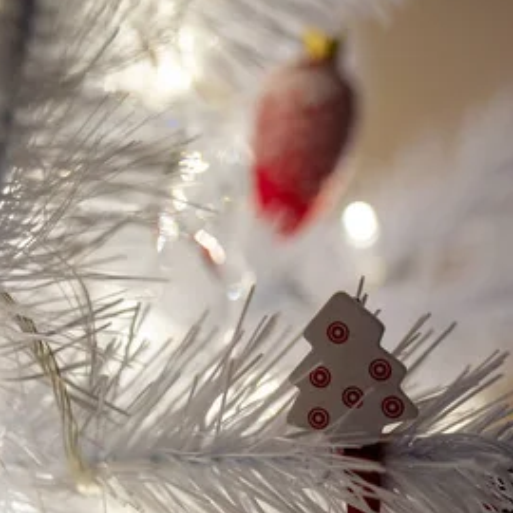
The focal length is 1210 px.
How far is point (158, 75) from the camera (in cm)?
30.8
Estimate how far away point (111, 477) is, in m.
0.233
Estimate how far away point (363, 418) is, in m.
0.227
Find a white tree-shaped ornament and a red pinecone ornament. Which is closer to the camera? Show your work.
White tree-shaped ornament: pixel (348, 375), depth ≈ 23.0 cm
Red pinecone ornament: pixel (301, 135), depth ≈ 39.7 cm
Comparison: 23.0 < 39.7
Closer: white tree-shaped ornament
